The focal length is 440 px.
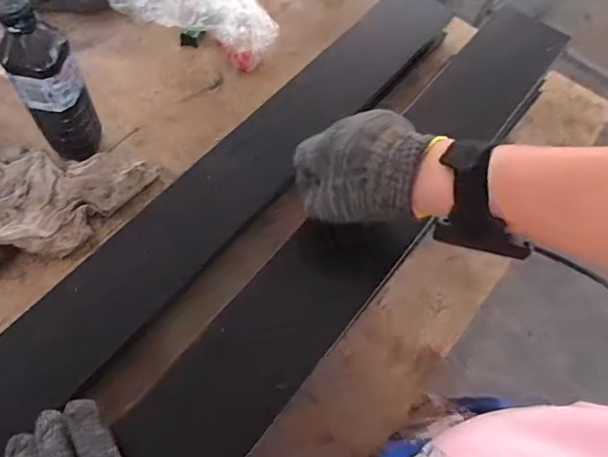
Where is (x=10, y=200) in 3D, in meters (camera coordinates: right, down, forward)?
(-0.333, -0.032, 0.452)

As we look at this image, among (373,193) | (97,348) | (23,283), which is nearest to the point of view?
(373,193)

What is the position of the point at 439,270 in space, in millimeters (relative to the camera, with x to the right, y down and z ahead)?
(151, 48, 541)

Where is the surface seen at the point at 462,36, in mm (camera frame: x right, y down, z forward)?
(217, -271, 654)

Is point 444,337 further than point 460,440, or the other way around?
point 444,337

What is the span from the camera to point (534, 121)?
2.103ft

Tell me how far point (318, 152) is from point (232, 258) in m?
0.17

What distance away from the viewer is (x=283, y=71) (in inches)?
24.19

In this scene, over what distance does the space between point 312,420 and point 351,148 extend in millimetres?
260

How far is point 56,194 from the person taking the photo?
466 millimetres

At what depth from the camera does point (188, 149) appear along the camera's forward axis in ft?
1.79

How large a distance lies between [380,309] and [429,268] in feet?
0.28

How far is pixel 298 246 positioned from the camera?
0.46 metres

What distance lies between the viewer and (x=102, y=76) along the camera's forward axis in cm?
57.7

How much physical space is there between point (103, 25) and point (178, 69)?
145 mm

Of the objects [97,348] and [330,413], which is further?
[330,413]

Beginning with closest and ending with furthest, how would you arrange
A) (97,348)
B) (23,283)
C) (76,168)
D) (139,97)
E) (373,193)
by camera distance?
(373,193) → (97,348) → (23,283) → (76,168) → (139,97)

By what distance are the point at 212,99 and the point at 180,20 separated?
118 mm

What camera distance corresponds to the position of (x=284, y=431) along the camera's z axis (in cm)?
41.7

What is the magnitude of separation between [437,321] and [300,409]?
176mm

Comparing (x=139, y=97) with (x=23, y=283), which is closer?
(x=23, y=283)

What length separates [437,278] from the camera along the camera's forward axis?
21.01 inches

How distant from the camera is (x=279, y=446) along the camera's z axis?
41.1 centimetres
